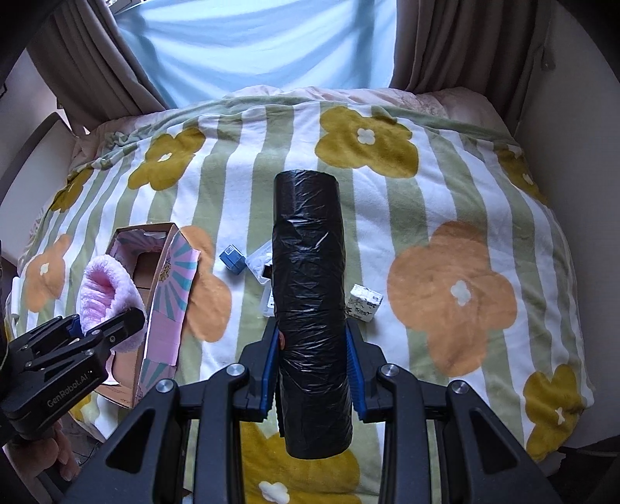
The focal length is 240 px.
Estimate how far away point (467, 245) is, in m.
0.393
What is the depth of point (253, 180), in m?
0.477
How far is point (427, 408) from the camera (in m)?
0.060
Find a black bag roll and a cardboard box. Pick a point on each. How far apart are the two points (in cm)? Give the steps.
Black bag roll: at (309, 235), depth ≈ 11.0 cm
Cardboard box: at (160, 280), depth ≈ 32.1 cm
Gap across the image ≈ 24.1 cm
Depth gap = 32.1 − 11.0 = 21.1 cm
Total distance = √(gap across the image² + depth gap²) = √(24.1² + 21.1²) = 32.0 cm
